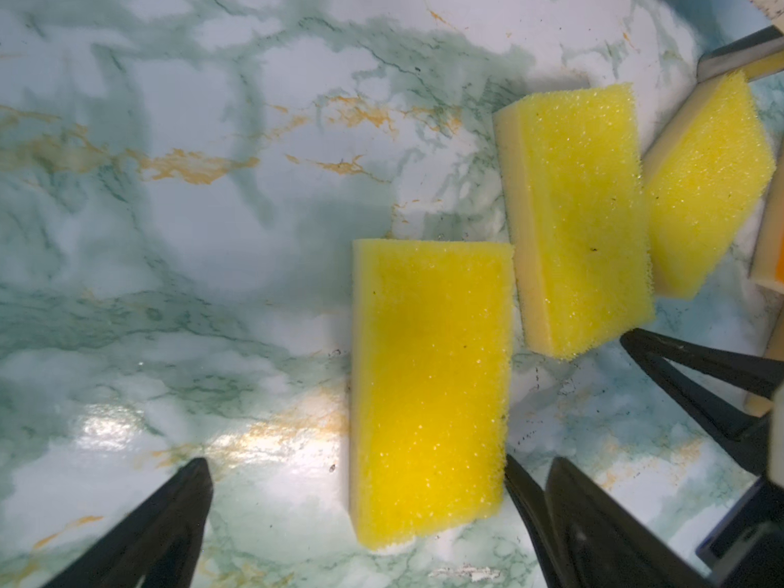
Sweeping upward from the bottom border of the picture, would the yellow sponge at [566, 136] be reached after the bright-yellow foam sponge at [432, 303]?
yes
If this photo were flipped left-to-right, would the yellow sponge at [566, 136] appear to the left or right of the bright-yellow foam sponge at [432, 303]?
left
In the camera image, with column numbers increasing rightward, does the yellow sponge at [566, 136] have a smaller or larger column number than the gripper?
larger
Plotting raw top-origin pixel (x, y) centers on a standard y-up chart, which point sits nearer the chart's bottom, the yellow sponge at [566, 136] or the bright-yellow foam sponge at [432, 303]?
the yellow sponge
